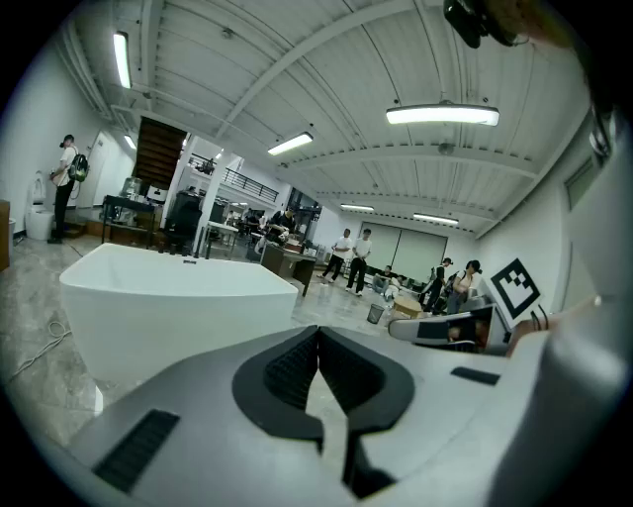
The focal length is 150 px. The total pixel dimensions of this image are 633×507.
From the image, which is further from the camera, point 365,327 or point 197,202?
point 197,202

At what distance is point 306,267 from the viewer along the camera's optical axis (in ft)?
8.894

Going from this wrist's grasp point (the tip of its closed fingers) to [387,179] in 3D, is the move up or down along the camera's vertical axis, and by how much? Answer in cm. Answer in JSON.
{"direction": "up", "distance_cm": 182.2}

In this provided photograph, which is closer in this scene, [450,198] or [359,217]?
[450,198]

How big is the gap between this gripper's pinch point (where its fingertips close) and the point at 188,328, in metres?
0.894

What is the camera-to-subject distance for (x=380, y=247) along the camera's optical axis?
5703 millimetres

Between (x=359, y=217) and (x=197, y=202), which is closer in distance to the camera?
(x=197, y=202)

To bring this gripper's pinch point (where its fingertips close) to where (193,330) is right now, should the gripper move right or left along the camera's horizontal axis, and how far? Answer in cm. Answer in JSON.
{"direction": "left", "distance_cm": 66.0}

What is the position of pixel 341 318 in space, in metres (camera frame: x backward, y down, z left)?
(-2.208, 1.012, -0.406)

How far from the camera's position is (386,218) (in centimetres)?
554.3

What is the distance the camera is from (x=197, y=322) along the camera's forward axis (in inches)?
24.72

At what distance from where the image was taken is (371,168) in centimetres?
296.2

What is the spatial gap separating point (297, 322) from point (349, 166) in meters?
3.350

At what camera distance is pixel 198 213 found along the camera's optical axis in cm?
280.4

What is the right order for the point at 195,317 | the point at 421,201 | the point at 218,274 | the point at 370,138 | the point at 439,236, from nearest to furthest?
the point at 195,317
the point at 218,274
the point at 370,138
the point at 421,201
the point at 439,236

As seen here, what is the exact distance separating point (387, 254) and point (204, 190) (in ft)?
33.024

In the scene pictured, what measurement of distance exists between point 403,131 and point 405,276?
476.7 centimetres

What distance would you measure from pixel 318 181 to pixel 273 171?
4.711 ft

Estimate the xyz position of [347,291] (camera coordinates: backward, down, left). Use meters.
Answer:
(-3.955, 1.039, -0.870)

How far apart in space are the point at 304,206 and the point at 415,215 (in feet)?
13.346

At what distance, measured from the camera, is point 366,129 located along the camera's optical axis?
188.8cm

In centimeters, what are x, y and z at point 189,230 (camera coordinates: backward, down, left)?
(-272.5, -51.6, 279.4)

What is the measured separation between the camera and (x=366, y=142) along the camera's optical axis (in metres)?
2.186

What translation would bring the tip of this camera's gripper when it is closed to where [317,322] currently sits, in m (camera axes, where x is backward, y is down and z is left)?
(-1.767, 0.858, -0.023)

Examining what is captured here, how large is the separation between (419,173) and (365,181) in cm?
142.7

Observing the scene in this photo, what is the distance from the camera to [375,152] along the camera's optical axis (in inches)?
88.23

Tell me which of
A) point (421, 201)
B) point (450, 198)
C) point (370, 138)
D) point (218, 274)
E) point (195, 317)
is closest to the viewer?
point (195, 317)
